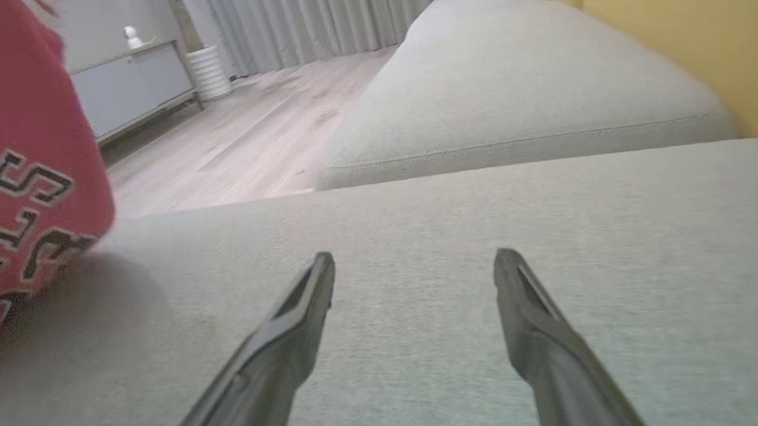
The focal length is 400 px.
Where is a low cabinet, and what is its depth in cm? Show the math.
Pixel: (125, 86)
Endpoints: (123, 57), (147, 118)
Apparent size = √((147 − 123)² + (118 − 57)²) = 66 px
Actual size ≈ 35.4 cm
Distance from the camera = focal length × actual size ÷ apparent size = 400 × 35.4 ÷ 66 = 214.5 cm
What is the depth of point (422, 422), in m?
0.159
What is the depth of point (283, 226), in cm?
32.7
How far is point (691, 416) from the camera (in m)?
0.140
